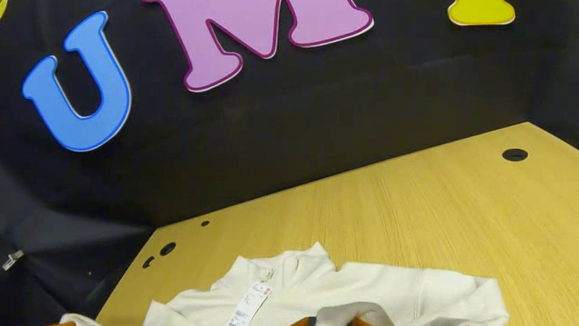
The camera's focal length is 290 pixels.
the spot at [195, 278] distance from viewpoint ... 517 mm
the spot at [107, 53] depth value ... 398 mm
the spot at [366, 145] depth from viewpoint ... 585 mm
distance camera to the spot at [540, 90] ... 456 mm
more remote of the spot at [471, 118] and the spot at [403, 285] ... the spot at [471, 118]
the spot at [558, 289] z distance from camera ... 185 mm
